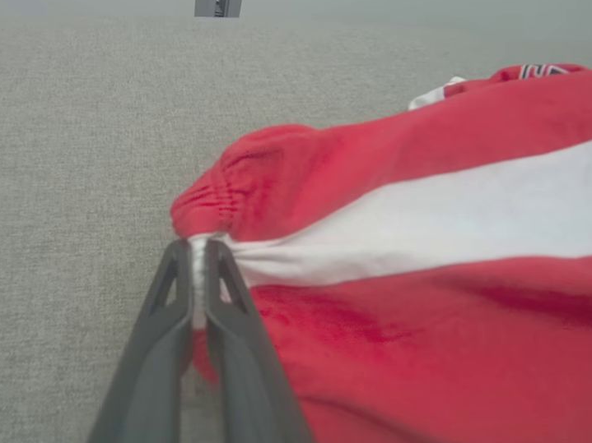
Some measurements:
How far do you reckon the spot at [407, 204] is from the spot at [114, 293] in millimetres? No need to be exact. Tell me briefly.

Roughly 107 millimeters in a straight line.

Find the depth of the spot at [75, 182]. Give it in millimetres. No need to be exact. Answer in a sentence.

It's roughly 168 millimeters from the lens.

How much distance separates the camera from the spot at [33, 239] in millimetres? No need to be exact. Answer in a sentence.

I'd say 144 millimeters.

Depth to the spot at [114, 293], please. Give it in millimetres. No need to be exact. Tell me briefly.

Estimated at 139 millimeters.

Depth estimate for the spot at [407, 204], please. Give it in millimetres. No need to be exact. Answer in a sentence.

It's 144 millimeters away.

